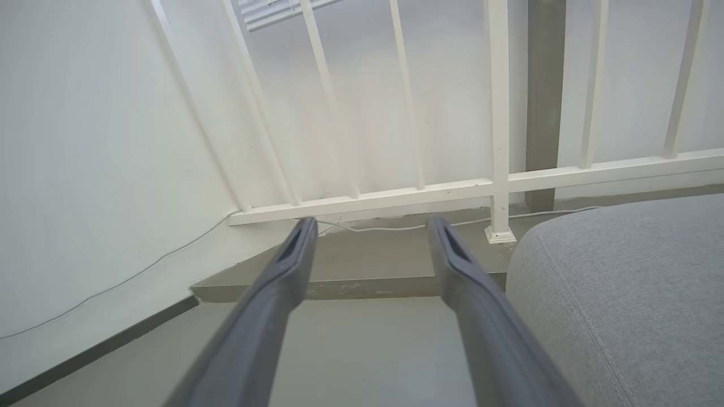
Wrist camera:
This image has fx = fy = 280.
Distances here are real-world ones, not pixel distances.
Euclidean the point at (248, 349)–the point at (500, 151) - 72.7 centimetres
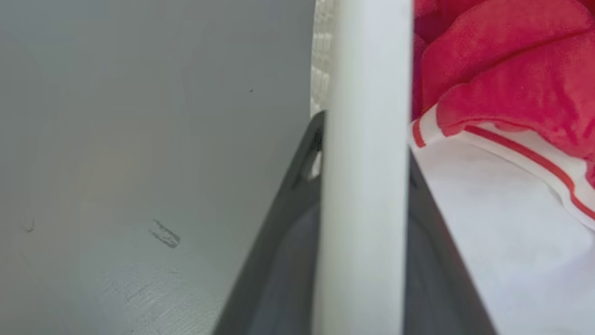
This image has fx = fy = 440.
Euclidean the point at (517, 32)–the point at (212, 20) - 21.3 centimetres
